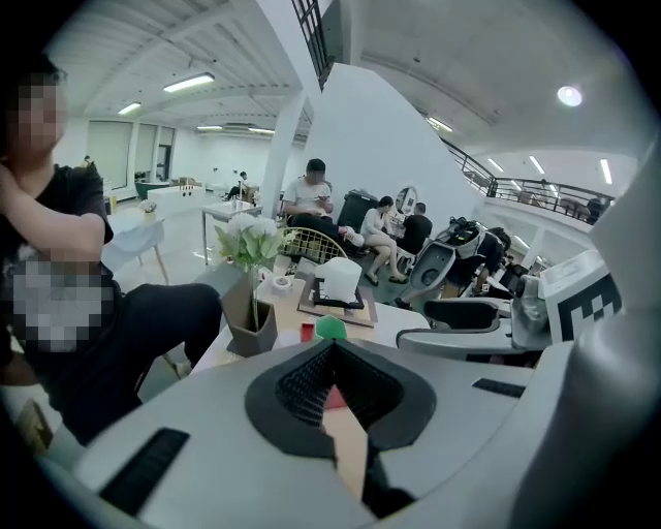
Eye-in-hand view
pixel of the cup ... <332, 329>
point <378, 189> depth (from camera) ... 9.1 feet
